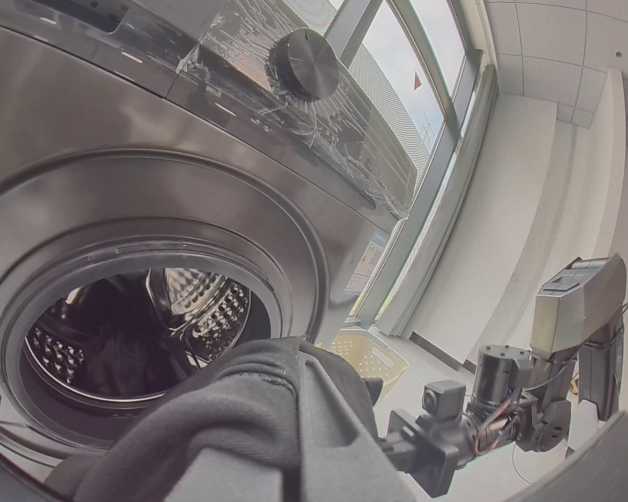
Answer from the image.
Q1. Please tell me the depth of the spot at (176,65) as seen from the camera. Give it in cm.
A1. 10.7 centimeters

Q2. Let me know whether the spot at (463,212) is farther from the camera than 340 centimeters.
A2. no

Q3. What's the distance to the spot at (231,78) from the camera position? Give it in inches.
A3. 5.2 inches

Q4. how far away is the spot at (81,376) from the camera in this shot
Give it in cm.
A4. 24.2 centimeters

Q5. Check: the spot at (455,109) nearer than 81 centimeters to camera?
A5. no

